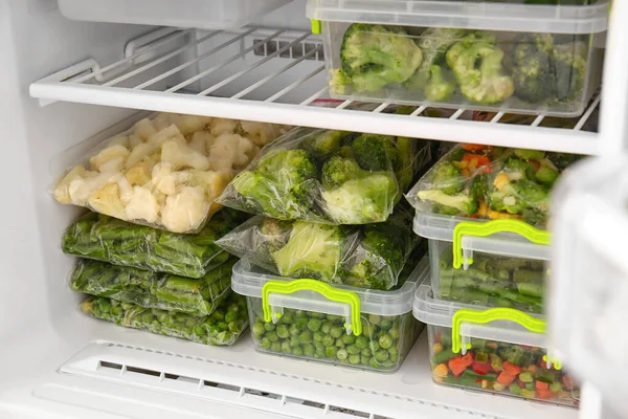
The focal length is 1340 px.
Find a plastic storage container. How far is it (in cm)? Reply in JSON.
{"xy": [330, 320], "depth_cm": 119.9}
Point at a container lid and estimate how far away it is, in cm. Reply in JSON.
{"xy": [323, 304], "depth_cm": 118.0}
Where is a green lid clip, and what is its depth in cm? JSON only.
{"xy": [318, 288], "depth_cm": 117.4}
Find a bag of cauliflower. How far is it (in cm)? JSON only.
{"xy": [165, 170], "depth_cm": 122.5}
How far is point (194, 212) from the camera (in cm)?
119.8
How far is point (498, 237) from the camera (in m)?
1.10
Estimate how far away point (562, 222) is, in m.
0.70
